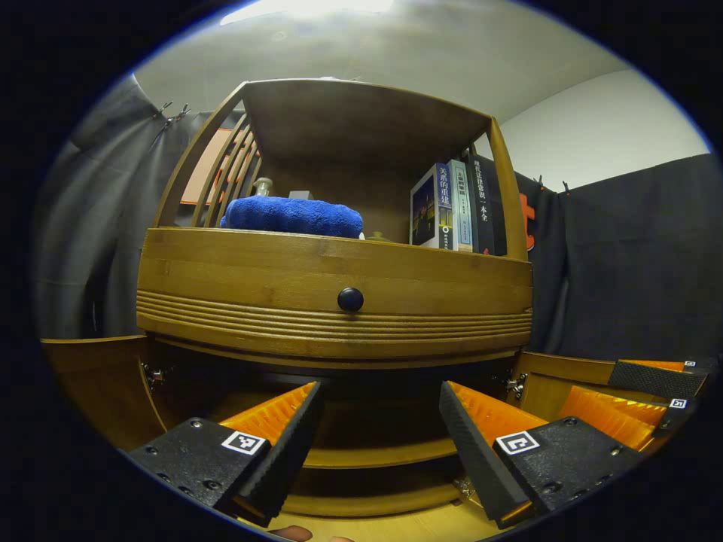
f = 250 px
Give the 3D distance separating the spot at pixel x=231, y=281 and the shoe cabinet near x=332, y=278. 111 mm
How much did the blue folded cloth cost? Can't tell from the photo
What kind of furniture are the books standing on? A wooden cabinet
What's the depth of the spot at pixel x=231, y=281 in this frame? 233 mm
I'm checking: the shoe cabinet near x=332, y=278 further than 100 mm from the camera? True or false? true
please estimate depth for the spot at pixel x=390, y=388 551 mm
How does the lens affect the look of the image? The wide fisheye lens makes straight edges look curved and leaves dark corners around a rounded view.
